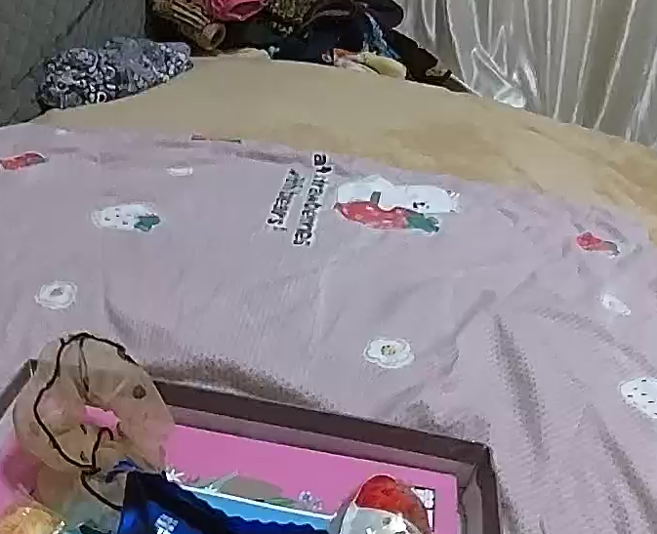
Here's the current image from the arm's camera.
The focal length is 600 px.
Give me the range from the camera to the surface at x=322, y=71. roughly 142.4 centimetres
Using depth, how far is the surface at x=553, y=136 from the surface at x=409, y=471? roughly 106.3 centimetres
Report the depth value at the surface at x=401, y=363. roughly 43.2 centimetres
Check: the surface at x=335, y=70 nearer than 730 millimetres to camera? no
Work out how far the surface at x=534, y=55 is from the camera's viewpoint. roughly 222.1 centimetres
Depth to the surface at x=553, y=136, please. roughly 122.4 centimetres
